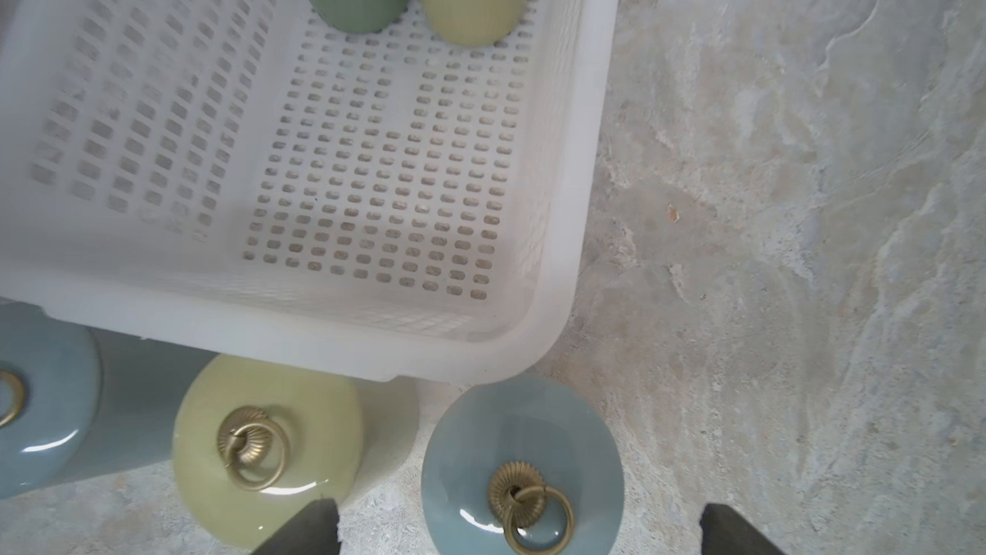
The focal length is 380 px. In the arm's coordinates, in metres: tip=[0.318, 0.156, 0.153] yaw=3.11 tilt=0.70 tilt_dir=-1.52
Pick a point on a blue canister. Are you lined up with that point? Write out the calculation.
Blue canister: pixel (523, 489)
Going straight down, the gripper lands at: (527, 479)
Offset right in the image ≈ -0.001 m
Offset up in the image ≈ -0.003 m
Image right, in the arm's axes = (cos(yaw), sin(yaw)) = (cos(3.11), sin(3.11)) = (-1.000, 0.032)
Image up, in the arm's axes = (-sin(yaw), cos(yaw)) = (-0.032, -1.000)
Move = offset right × image right + offset up × image up = -0.001 × (-1.000, 0.032) + (-0.003) × (-0.032, -1.000) = (0.001, 0.003) m
New position = tip + move = (0.318, 0.156) + (0.001, 0.003) = (0.319, 0.159) m
Length of the move = √(0.001² + 0.003²) = 0.003 m
Lined up (within 0.02 m)? 0.003 < 0.02, so yes
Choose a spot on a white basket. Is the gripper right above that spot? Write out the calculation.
White basket: pixel (319, 348)
Going straight down, the gripper lands at: (527, 479)
Offset right in the image ≈ -0.078 m
Offset up in the image ≈ 0.043 m
Image right, in the arm's axes = (cos(yaw), sin(yaw)) = (cos(3.11), sin(3.11)) = (-1.000, 0.032)
Image up, in the arm's axes = (-sin(yaw), cos(yaw)) = (-0.032, -1.000)
Move = offset right × image right + offset up × image up = -0.078 × (-1.000, 0.032) + 0.043 × (-0.032, -1.000) = (0.077, -0.045) m
New position = tip + move = (0.318, 0.156) + (0.077, -0.045) = (0.395, 0.111) m
Length of the move = √(0.077² + (-0.045)²) = 0.089 m
Lined up (within 0.02 m)? 0.089 ≥ 0.02, so no
